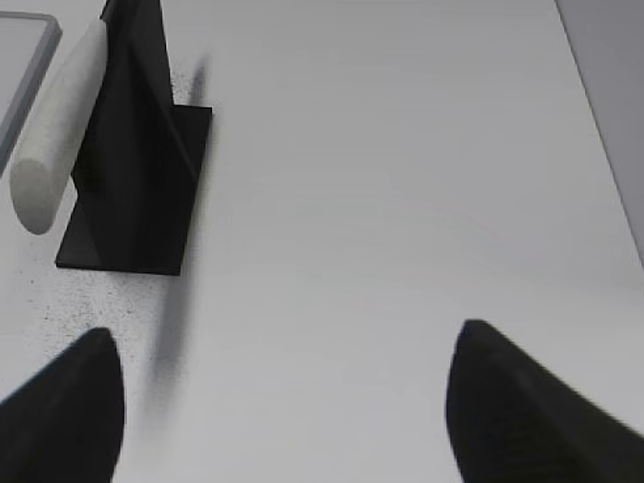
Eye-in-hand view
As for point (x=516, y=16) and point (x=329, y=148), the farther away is point (x=516, y=16).
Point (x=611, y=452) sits 8 centimetres from the camera.
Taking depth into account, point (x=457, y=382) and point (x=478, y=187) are 37 centimetres apart.
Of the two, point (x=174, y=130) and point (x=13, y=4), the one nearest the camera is point (x=174, y=130).
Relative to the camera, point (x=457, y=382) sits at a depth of 12 centimetres.
